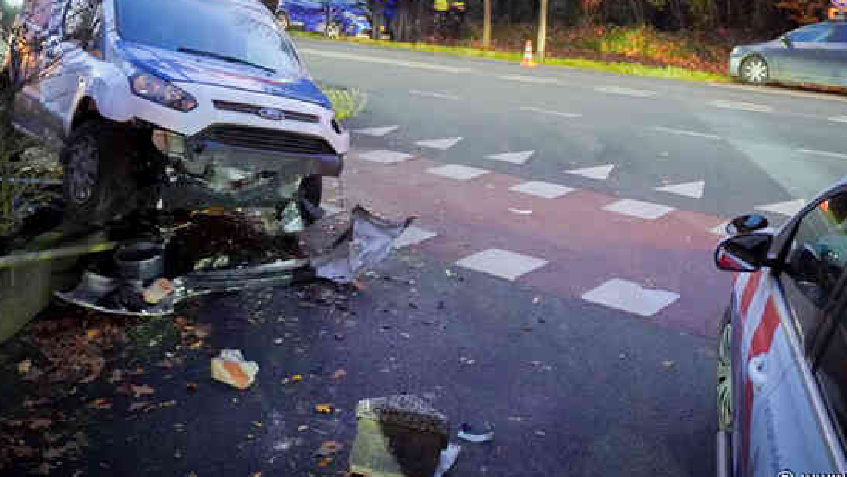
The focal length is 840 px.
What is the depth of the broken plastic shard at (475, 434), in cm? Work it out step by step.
Opposite edges: (456, 430), (494, 437)
True size ≈ 17.4 cm
Apparent size = √((494 − 456)² + (437 − 430)²) = 39 px
Depth = focal length × true size ÷ apparent size = 840 × 17.4 ÷ 39 = 374.8 cm
